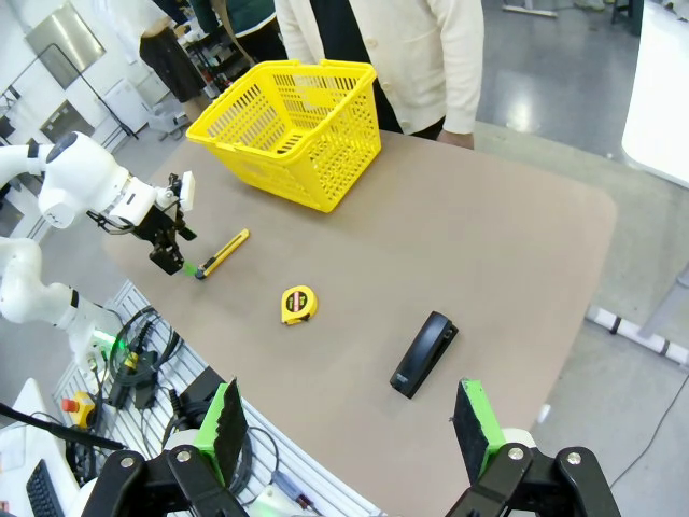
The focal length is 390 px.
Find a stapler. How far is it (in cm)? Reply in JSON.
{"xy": [423, 353], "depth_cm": 48.8}
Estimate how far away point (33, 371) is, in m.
2.37
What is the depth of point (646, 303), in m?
1.22
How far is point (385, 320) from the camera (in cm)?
58.1
